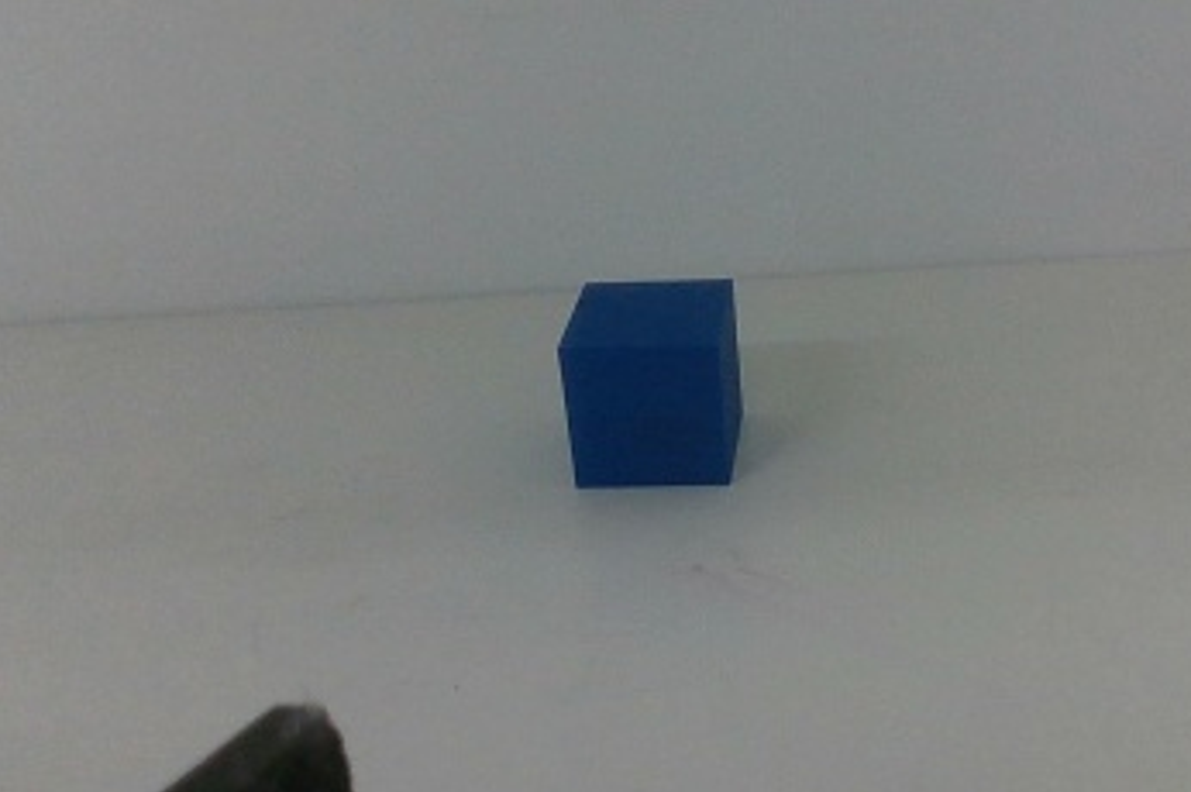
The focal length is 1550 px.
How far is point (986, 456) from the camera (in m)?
0.50
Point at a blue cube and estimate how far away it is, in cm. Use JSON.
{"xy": [648, 346], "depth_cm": 46.7}
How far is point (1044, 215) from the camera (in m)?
0.65
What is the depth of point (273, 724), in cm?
11.0
